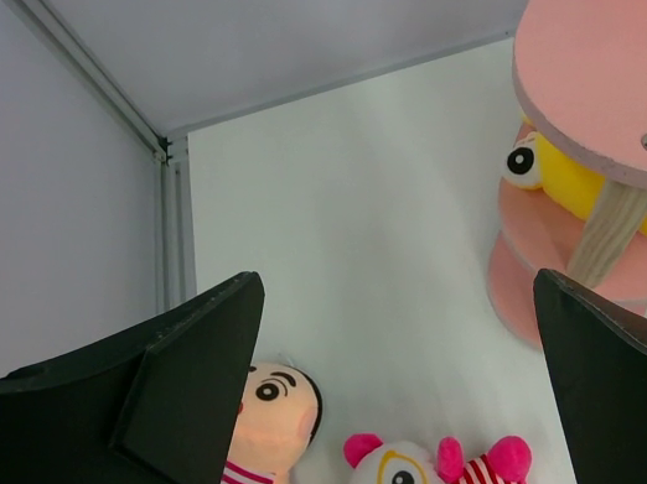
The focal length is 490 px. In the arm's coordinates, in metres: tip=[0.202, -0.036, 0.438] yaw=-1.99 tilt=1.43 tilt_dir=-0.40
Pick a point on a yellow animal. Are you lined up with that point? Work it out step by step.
Yellow animal: at (537, 165)
Where the gripper would land, going straight down: (449, 440)
Offset right in the image ≈ 0.087 m
Offset up in the image ≈ 0.180 m
Image right, in the arm's axes = (cos(yaw), sin(yaw)) = (cos(-1.99), sin(-1.99)) = (-0.407, -0.913)
Image up, in the arm's axes = (-sin(yaw), cos(yaw)) = (0.913, -0.407)
Move = offset right * image right + offset up * image up = 0.087 * (-0.407, -0.913) + 0.180 * (0.913, -0.407) = (0.129, -0.153) m
New position = tip + move = (0.202, -0.036) + (0.129, -0.153) = (0.331, -0.189) m
Length of the move = sqrt(0.129^2 + (-0.153)^2) = 0.200 m
Lined up (within 0.02 m)? 0.200 >= 0.02, so no
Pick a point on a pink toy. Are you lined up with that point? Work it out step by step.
Pink toy: at (396, 480)
Where the gripper would land, going straight down: (449, 440)
Offset right in the image ≈ -0.049 m
Offset up in the image ≈ -0.033 m
Image right, in the arm's axes = (cos(yaw), sin(yaw)) = (cos(-1.99), sin(-1.99)) = (-0.407, -0.913)
Image up, in the arm's axes = (-sin(yaw), cos(yaw)) = (0.913, -0.407)
Move = offset right * image right + offset up * image up = -0.049 * (-0.407, -0.913) + (-0.033) * (0.913, -0.407) = (-0.010, 0.058) m
New position = tip + move = (0.202, -0.036) + (-0.010, 0.058) = (0.192, 0.022) m
Length of the move = sqrt((-0.010)^2 + 0.058^2) = 0.059 m
Lined up (within 0.02 m)? 0.059 >= 0.02, so no
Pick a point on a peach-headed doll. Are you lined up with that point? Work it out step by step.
Peach-headed doll: at (280, 409)
Where the gripper would land, going straight down: (449, 440)
Offset right in the image ≈ -0.160 m
Offset up in the image ≈ 0.028 m
Image right, in the arm's axes = (cos(yaw), sin(yaw)) = (cos(-1.99), sin(-1.99)) = (-0.407, -0.913)
Image up, in the arm's axes = (-sin(yaw), cos(yaw)) = (0.913, -0.407)
Move = offset right * image right + offset up * image up = -0.160 * (-0.407, -0.913) + 0.028 * (0.913, -0.407) = (0.091, 0.135) m
New position = tip + move = (0.202, -0.036) + (0.091, 0.135) = (0.293, 0.099) m
Length of the move = sqrt(0.091^2 + 0.135^2) = 0.163 m
Lined up (within 0.02 m)? 0.163 >= 0.02, so no
